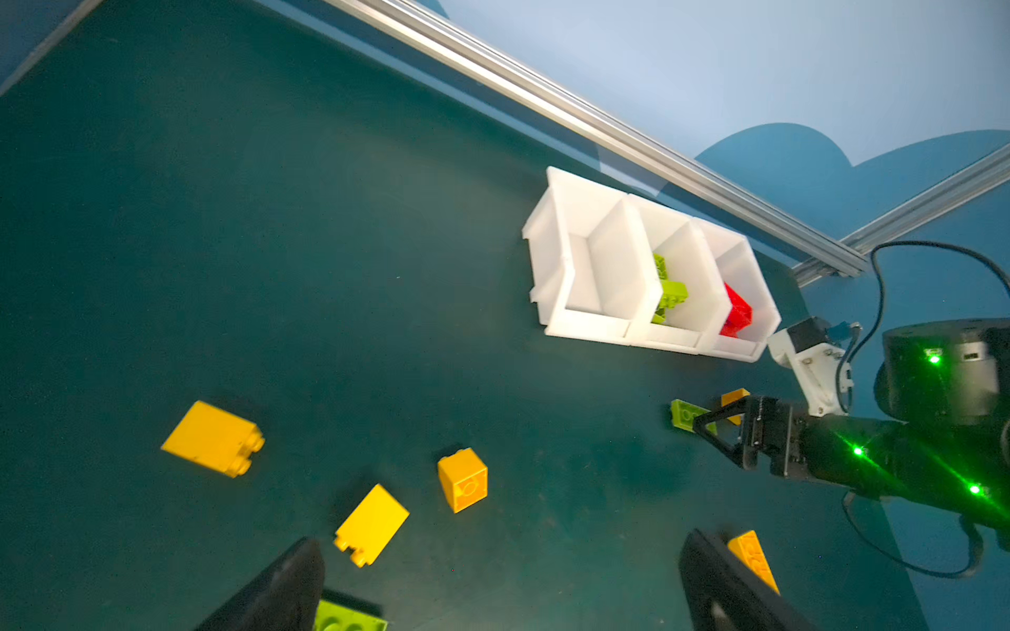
Suppose the picture is reflected across a vertical line. Would the larger yellow lego seen at (215, 439) then sit to the left or right of the yellow cube brick seen at (461, 467)?
(1) right
(2) left
=> (1) right
From the camera's view, is it untrue that the yellow cube brick seen at (461, 467) is not to the right of the larger yellow lego seen at (215, 439)?
(1) no
(2) yes
=> (2) yes
